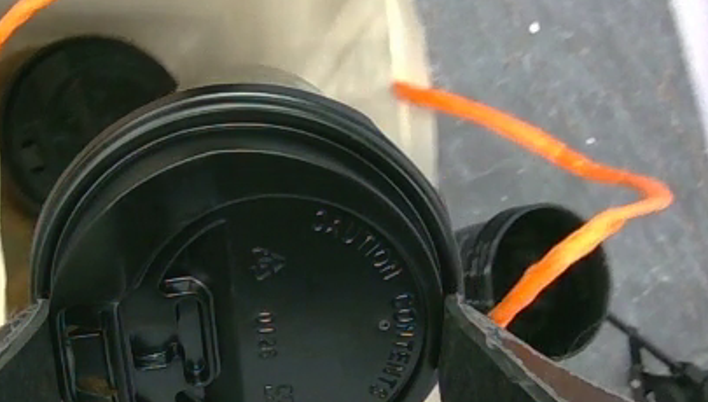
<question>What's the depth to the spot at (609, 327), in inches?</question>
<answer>24 in, roughly.</answer>
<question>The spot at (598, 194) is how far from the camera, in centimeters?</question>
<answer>Somewhere near 61 cm.</answer>
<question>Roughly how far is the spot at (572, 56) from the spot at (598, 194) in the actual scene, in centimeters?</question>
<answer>About 11 cm.</answer>
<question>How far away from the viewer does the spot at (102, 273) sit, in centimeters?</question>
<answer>13 cm or so.</answer>
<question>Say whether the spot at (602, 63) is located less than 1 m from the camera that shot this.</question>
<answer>yep</answer>
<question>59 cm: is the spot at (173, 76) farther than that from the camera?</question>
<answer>nope</answer>
